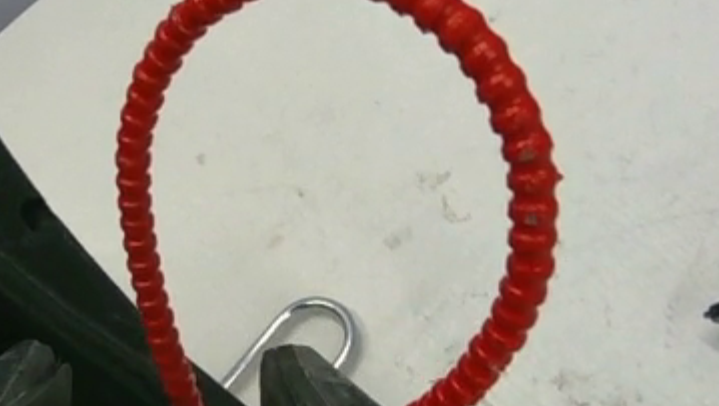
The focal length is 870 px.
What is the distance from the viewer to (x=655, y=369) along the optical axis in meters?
0.40

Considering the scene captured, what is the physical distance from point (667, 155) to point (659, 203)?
0.03m

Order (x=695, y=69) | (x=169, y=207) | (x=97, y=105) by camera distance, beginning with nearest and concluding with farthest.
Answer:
1. (x=695, y=69)
2. (x=169, y=207)
3. (x=97, y=105)

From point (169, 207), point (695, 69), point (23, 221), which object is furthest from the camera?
point (169, 207)

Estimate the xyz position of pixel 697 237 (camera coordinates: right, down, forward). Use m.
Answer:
(0.148, 0.016, 0.428)

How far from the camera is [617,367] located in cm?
40.6

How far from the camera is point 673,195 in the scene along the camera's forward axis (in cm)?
44.1

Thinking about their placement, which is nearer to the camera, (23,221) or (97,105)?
(23,221)

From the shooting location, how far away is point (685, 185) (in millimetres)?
442

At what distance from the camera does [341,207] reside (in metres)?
0.48

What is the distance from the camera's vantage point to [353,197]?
0.48 metres

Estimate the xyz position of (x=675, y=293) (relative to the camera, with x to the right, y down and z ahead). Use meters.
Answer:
(0.136, 0.041, 0.417)

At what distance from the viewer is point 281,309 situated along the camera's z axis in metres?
0.46

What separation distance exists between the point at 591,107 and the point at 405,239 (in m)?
0.11

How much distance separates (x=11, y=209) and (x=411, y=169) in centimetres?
32.8

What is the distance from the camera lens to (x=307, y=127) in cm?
51.2

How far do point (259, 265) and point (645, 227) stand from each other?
0.620 ft

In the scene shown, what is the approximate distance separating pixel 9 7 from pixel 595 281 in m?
0.50

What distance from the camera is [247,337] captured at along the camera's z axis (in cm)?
45.4

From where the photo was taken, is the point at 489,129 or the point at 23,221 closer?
the point at 23,221

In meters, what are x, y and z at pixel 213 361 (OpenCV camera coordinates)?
(-0.077, 0.083, 0.451)

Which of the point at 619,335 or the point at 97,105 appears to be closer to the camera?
the point at 619,335

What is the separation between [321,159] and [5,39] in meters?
0.29
